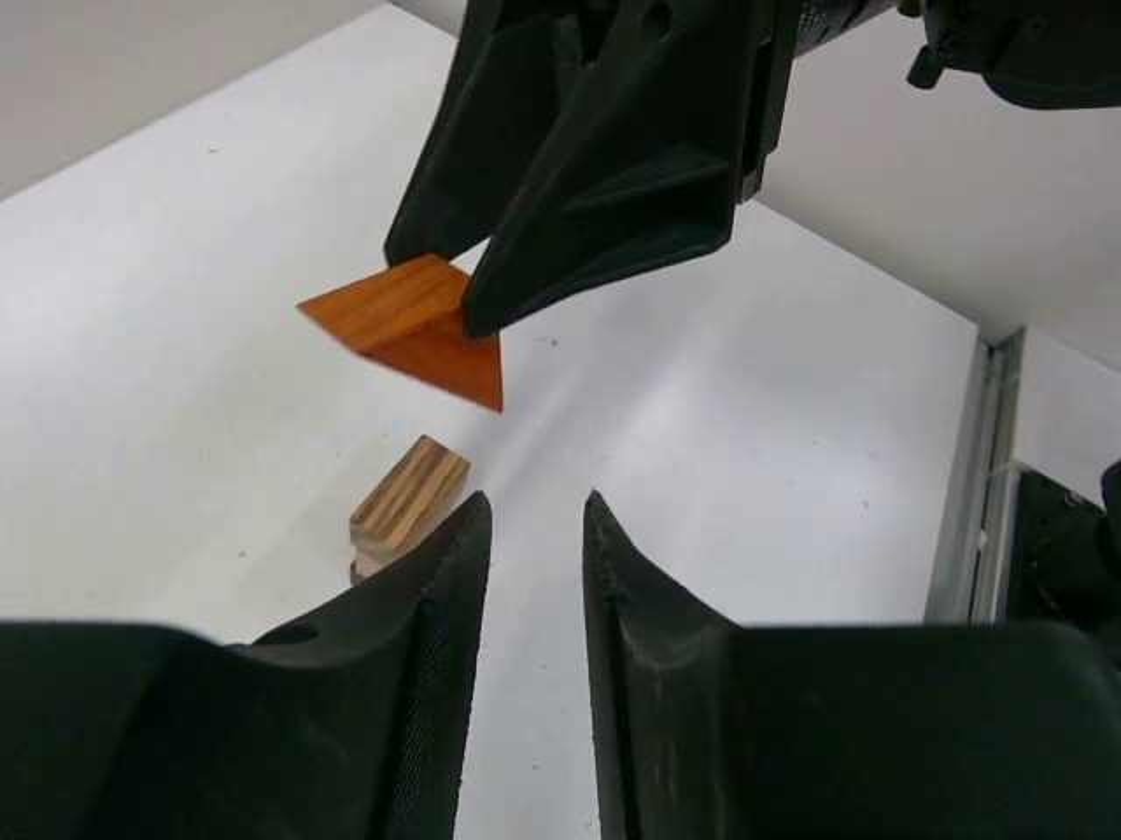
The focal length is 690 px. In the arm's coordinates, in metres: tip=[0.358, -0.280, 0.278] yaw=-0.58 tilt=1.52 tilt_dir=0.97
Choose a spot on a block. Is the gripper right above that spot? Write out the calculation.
Block: pixel (398, 315)
Where the gripper would land: (438, 748)
Offset right in the picture ≈ -0.035 m
Offset up in the picture ≈ 0.043 m
Picture right, in the arm's axes = (cos(yaw), sin(yaw)) = (cos(-0.58), sin(-0.58)) = (0.836, -0.548)
Picture up, in the arm's axes = (-sin(yaw), cos(yaw)) = (0.548, 0.836)
Move = offset right × picture right + offset up × picture up = -0.035 × (0.836, -0.548) + 0.043 × (0.548, 0.836) = (-0.006, 0.055) m
New position = tip + move = (0.358, -0.280) + (-0.006, 0.055) = (0.352, -0.225) m
Distance to move = √((-0.006)² + 0.055²) = 0.055 m
Lined up (within 0.02 m)? 0.055 ≥ 0.02, so no
